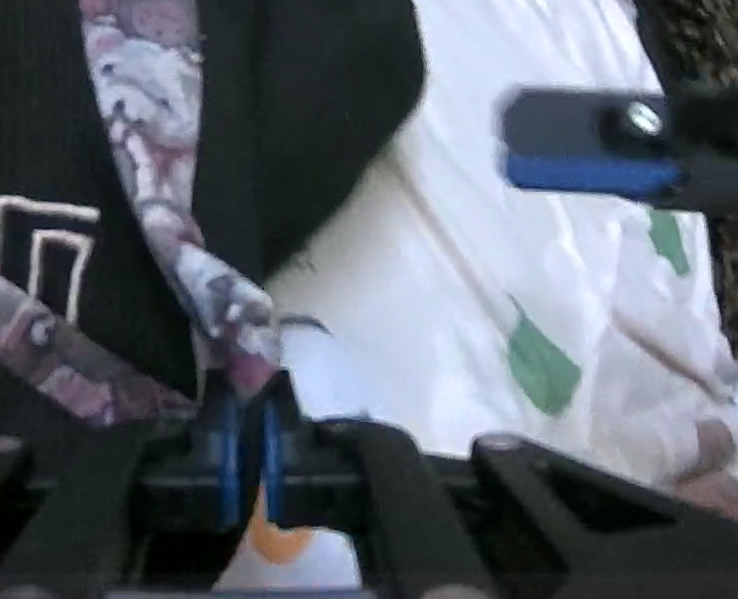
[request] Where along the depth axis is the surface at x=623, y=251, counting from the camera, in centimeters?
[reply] Approximately 44.7 centimeters
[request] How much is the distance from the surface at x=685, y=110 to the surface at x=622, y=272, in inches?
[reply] Approximately 11.8 inches
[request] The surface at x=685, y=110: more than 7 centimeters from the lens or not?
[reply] Yes
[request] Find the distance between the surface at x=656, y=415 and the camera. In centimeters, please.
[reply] Approximately 41.1 centimeters
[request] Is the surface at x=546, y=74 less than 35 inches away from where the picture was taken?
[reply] Yes
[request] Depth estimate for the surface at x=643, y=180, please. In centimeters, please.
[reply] Approximately 16.4 centimeters
